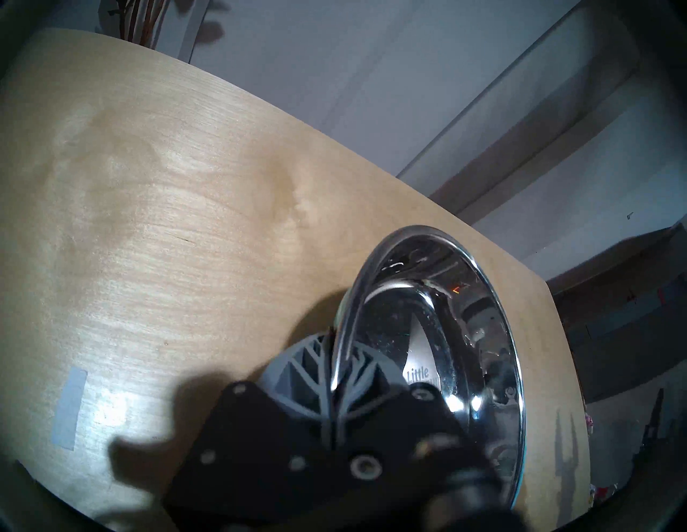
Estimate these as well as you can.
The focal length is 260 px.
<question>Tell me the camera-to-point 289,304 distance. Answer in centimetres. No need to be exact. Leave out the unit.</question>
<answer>21</answer>
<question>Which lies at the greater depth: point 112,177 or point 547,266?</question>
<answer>point 547,266</answer>
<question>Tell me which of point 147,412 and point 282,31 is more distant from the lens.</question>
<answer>point 282,31</answer>
